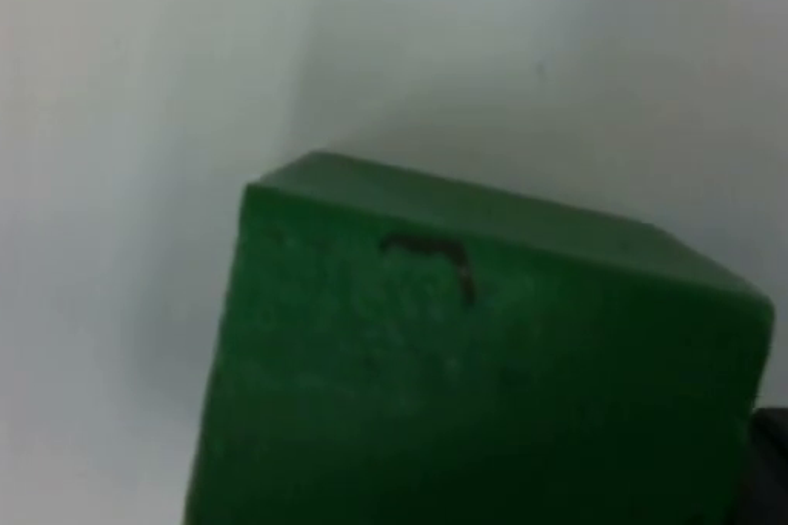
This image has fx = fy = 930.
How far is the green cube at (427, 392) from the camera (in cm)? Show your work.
True span ≈ 5.2 cm
Opposite edges: (216, 353), (743, 451)
Span in pixels = sqrt((743 - 216)^2 + (451 - 353)^2) = 536 px
Depth = focal length * true span / span in pixels = 930 * 5.2 / 536 = 9.0 cm
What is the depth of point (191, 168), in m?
0.14
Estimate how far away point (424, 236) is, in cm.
9.1
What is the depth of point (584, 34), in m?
0.13
